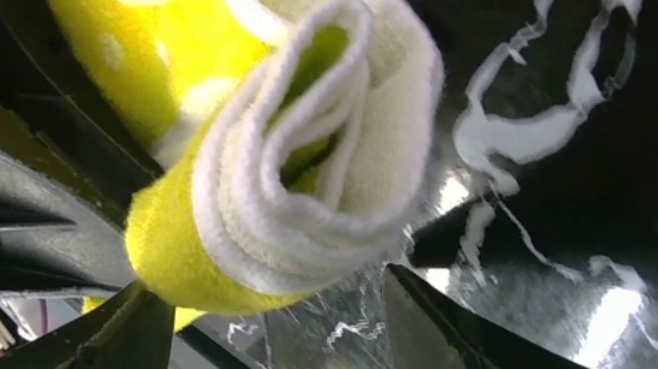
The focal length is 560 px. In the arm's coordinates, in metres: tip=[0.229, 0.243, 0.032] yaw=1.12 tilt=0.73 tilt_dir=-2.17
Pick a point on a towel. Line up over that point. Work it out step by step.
Towel: at (245, 41)
Spot straight below the gripper: (334, 224)
Error right in the picture ≈ -0.014 m
Error up in the picture ≈ 0.060 m
Picture right, in the arm's axes = (cos(yaw), sin(yaw)) = (cos(1.12), sin(1.12)) = (0.436, 0.900)
Picture up, in the arm's axes = (-sin(yaw), cos(yaw)) = (-0.900, 0.436)
Move = error right · picture right + error up · picture up = -0.014 · (0.436, 0.900) + 0.060 · (-0.900, 0.436) = (-0.060, 0.014) m
Target = tip + move = (0.229, 0.243) + (-0.060, 0.014) = (0.169, 0.257) m
Distance to move = √((-0.060)² + 0.014²) = 0.062 m
Already lined up (within 0.02 m)? 0.062 ≥ 0.02, so no
